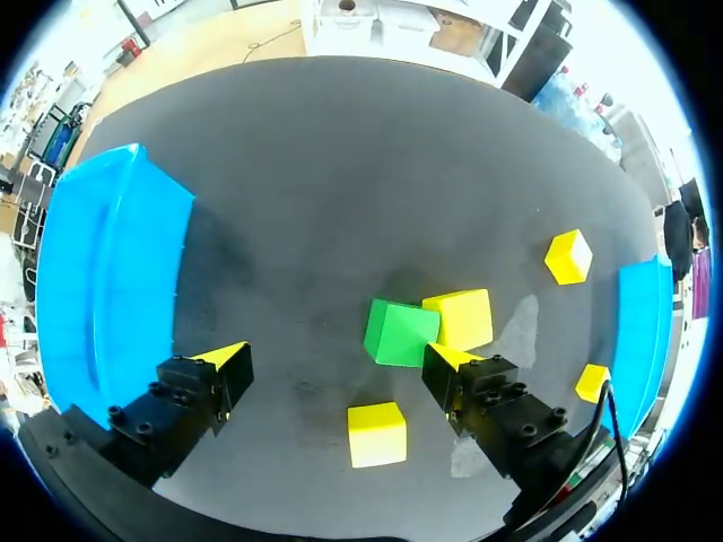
The spot at pixel x=445, y=346 — depth (inches)?
approximately 4.1 inches

What's the range from the camera to the small green plastic cube at x=401, y=332 (inches)?
approximately 4.1 inches

which one closer to camera, the spot at pixel x=391, y=395 or the yellow plastic cube at x=460, y=317?
the yellow plastic cube at x=460, y=317

What's the depth of the spot at pixel x=400, y=285 in this frame (inches)?
approximately 5.4 inches

What's the distance between the spot at pixel x=410, y=341 and the spot at pixel x=391, y=395 (inches)?
approximately 1.9 inches

What's the camera's distance to the spot at pixel x=207, y=225 (inches)?
approximately 5.6 inches

